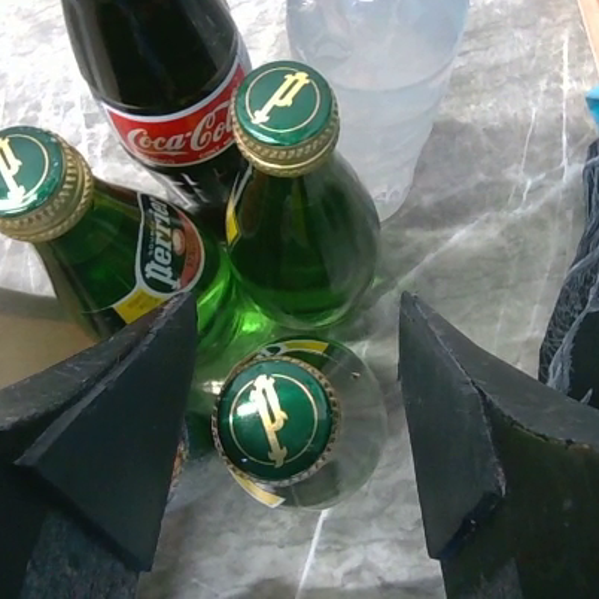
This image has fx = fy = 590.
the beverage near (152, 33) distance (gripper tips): 9.1 centimeters
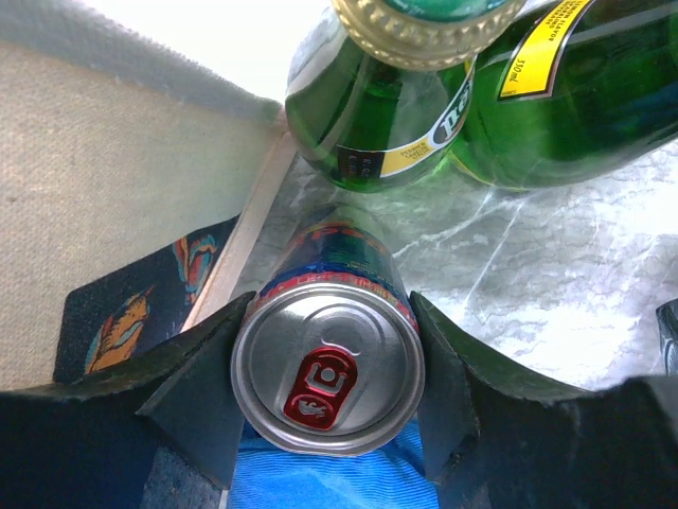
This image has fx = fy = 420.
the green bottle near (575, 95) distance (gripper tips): 9.8 centimeters
